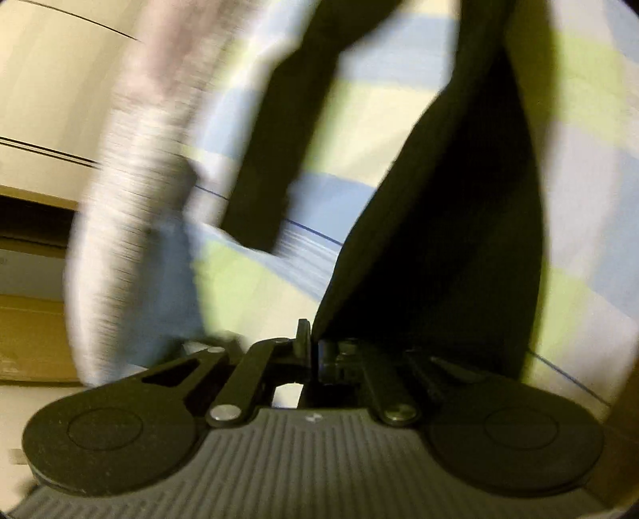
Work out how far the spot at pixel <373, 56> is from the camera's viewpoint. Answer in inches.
roughly 12.8 in
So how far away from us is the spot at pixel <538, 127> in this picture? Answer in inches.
roughly 7.6 in
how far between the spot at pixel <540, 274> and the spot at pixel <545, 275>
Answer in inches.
roughly 0.3 in
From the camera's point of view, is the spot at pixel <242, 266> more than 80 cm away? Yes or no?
no
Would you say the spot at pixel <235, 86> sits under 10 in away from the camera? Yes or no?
no
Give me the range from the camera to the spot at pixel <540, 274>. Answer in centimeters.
roughly 18.9 cm
